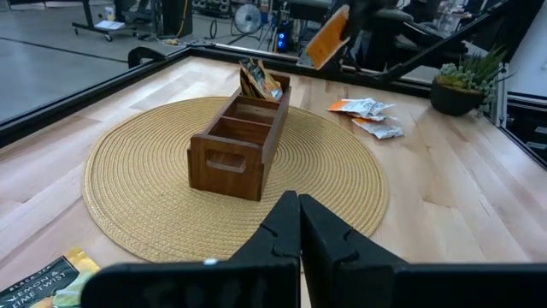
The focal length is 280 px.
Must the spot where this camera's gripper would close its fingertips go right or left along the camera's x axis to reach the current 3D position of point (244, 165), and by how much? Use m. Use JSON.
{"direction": "left", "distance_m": 0.042}

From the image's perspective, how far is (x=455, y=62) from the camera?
0.682 meters

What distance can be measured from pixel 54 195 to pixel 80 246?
7.9 cm

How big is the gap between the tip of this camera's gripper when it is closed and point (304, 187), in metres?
0.215

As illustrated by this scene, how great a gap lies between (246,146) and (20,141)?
0.950 feet

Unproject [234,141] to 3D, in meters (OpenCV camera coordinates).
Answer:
(-0.041, -0.014, 0.274)

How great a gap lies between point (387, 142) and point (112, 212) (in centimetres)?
38.9

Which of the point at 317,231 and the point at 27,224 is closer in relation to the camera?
the point at 317,231

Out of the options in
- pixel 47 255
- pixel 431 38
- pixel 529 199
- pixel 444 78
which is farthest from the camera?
pixel 431 38

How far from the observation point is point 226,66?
0.678 metres

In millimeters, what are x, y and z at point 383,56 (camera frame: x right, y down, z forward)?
(358, -333, 919)

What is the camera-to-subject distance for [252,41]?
3.430m

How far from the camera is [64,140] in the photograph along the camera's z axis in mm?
346

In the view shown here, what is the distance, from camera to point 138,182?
0.976ft

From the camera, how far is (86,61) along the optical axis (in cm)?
255.7

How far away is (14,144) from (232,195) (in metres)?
0.274

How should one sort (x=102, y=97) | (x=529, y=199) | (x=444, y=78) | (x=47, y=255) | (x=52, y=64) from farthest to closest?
(x=52, y=64)
(x=444, y=78)
(x=102, y=97)
(x=529, y=199)
(x=47, y=255)

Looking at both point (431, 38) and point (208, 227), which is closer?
point (208, 227)

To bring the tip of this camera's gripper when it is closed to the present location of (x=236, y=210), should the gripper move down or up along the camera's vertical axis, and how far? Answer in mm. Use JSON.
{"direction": "down", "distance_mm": 35}

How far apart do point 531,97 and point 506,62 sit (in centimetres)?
9.6

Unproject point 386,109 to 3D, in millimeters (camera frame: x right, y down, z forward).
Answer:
(229, -97, 571)

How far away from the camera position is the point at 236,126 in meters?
0.344

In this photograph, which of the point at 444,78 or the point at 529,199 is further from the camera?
the point at 444,78

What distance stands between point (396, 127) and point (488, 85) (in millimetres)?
255

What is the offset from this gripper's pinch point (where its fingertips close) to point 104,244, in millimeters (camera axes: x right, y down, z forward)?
(-153, 55, 120)

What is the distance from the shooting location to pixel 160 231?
247 millimetres

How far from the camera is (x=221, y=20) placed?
13.184 feet
